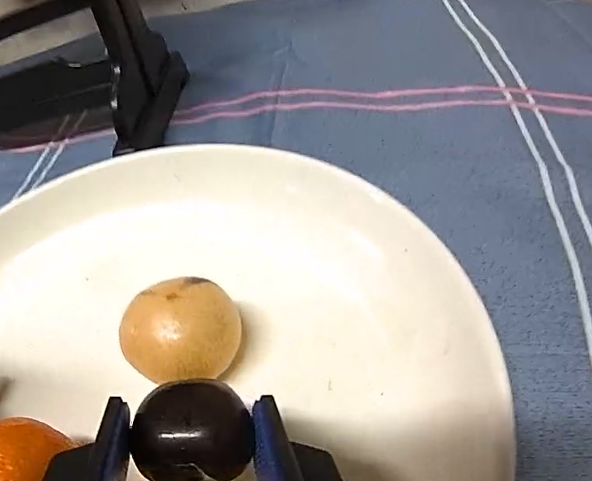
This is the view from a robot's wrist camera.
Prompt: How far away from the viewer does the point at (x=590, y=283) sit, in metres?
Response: 0.157 m.

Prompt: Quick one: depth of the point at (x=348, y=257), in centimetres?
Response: 17.2 cm.

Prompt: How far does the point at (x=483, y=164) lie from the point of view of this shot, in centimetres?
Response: 20.9 cm.

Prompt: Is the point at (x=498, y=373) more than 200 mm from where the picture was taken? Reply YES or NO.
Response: NO.

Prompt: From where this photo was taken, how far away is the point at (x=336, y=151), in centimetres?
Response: 23.4 cm.

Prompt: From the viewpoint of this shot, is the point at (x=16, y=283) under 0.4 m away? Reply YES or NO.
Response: YES.

